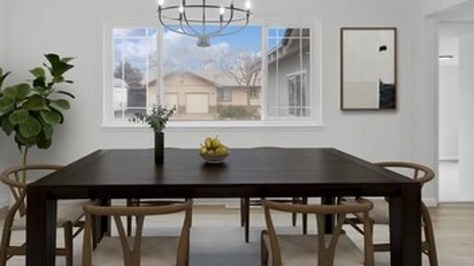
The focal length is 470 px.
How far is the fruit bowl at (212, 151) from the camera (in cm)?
312.1
